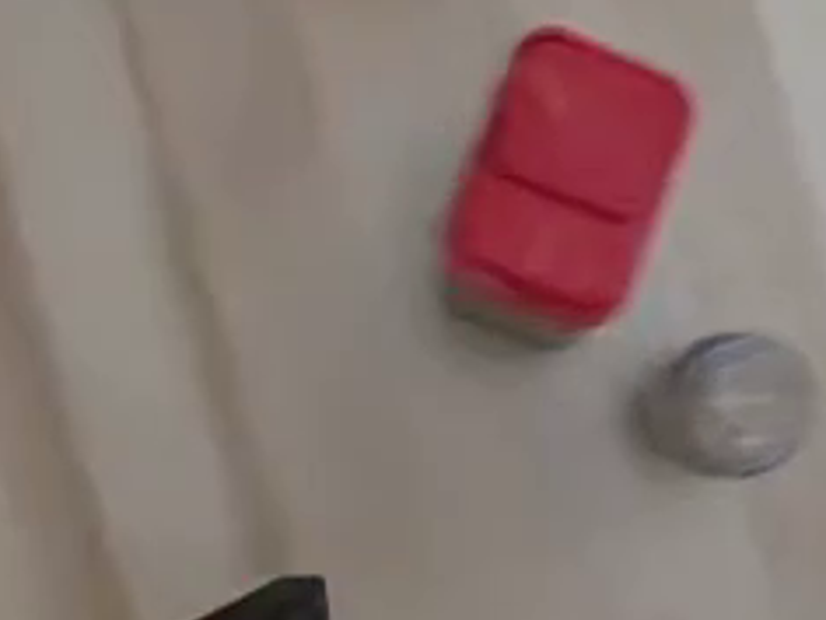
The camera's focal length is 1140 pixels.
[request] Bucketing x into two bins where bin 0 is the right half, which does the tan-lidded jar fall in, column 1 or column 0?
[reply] column 0
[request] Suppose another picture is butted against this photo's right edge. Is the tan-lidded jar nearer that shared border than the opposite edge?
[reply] yes
